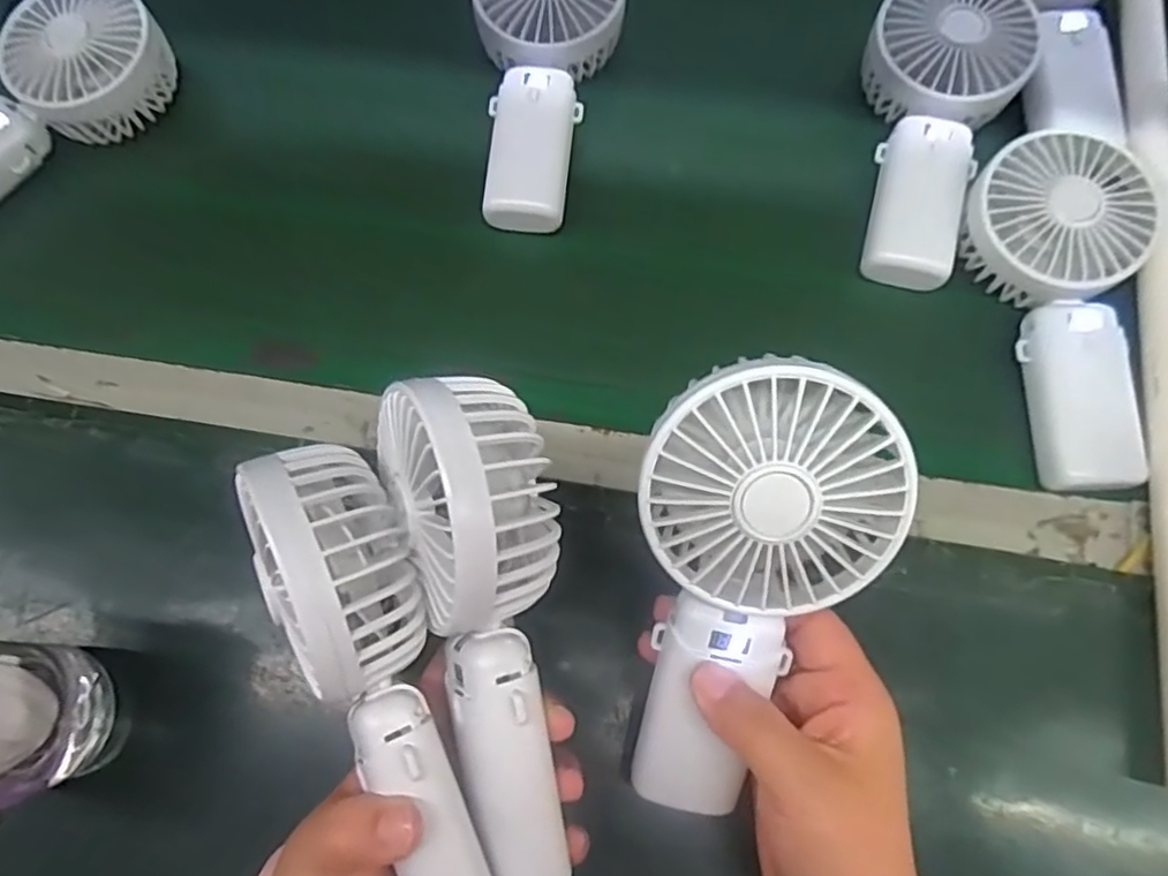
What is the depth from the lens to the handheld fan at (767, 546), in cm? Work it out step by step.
Edge pixels: (880, 399), (631, 786)
Real size across the line of sight ≈ 16.9 cm
Size in pixels = √((880 − 631)² + (786 − 399)²) = 460 px
Focal length ≈ 730 px
Distance from the camera = focal length × real size ÷ size in pixels = 730 × 16.9 ÷ 460 = 26.8 cm
